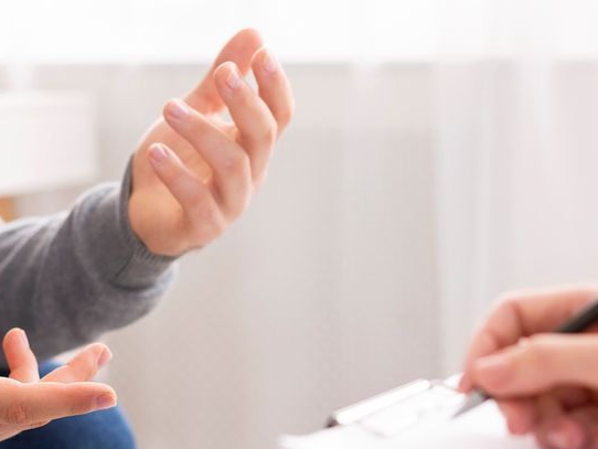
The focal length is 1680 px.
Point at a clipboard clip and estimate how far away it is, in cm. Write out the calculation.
Pixel: (399, 406)
Edge pixels: (326, 426), (460, 393)
Span in the image = √((460 - 326)² + (426 - 393)²) = 138 px
Physical span ≈ 9.5 cm
Depth = focal length × physical span / span in the image = 1680 × 9.5 / 138 = 115.7 cm
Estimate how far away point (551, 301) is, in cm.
120.6
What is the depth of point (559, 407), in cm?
113.6
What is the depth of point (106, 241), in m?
1.476
